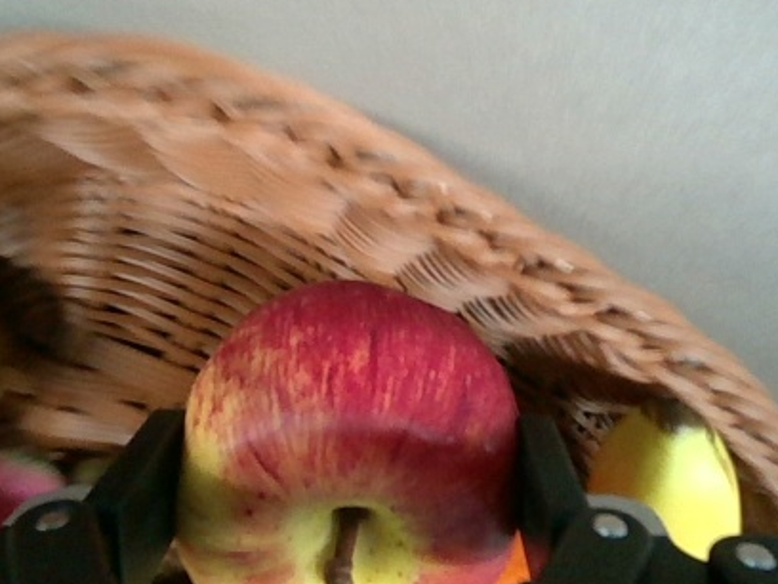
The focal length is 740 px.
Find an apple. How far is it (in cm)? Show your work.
Pixel: (348, 476)
Edge pixels: (186, 458), (513, 466)
Size in pixels = sqrt((513 - 186)^2 + (466 - 458)^2) = 327 px
Physical size ≈ 6.1 cm
Distance = focal length * physical size / size in pixels = 740 * 6.1 / 327 = 13.8 cm
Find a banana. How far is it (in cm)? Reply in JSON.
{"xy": [662, 457], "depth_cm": 18.7}
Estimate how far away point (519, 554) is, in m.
0.153
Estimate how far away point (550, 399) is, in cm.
23.7
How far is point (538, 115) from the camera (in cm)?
22.9
